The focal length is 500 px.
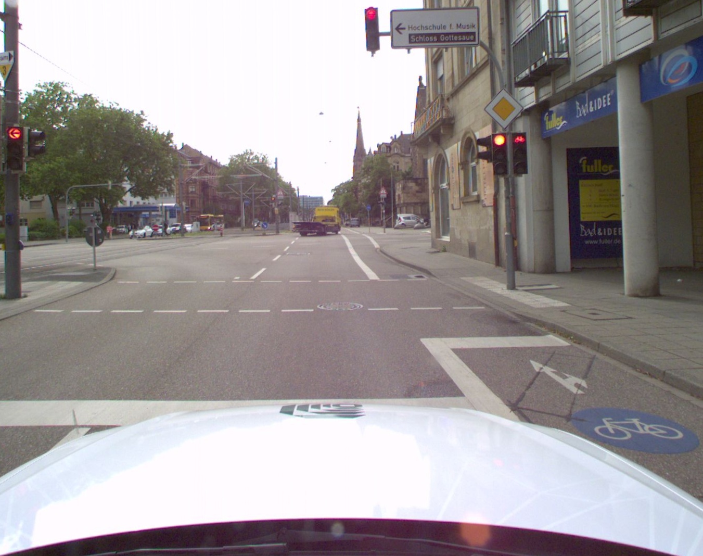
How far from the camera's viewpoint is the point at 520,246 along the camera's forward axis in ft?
42.5

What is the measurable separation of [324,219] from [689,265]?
124 ft

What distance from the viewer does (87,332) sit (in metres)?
6.65

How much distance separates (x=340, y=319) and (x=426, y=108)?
14419 millimetres

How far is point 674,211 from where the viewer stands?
12.7 metres

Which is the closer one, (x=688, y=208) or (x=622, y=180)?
(x=622, y=180)

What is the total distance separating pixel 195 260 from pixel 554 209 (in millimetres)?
12469

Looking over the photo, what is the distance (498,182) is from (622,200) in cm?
486

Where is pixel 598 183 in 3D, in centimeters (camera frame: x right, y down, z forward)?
(591, -230, 1255)

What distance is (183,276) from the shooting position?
43.7ft

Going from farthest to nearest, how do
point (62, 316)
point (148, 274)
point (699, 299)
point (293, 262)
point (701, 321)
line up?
1. point (293, 262)
2. point (148, 274)
3. point (699, 299)
4. point (62, 316)
5. point (701, 321)

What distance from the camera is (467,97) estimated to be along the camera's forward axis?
51.4 ft

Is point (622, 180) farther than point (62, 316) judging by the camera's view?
Yes

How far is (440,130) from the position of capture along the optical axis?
58.9 feet

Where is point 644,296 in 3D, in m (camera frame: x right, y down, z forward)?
(4.73, 0.25, 8.76)

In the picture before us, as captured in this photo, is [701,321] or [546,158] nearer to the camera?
[701,321]

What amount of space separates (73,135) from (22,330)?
226 feet

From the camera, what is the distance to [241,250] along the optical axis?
24.8 meters

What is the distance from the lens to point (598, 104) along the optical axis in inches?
377

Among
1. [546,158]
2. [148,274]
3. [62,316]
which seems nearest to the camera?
[62,316]

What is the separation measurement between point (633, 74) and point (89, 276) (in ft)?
40.4

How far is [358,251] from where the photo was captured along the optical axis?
23.6 meters

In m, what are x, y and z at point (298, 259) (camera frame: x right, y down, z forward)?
(-2.10, -0.74, 19.21)
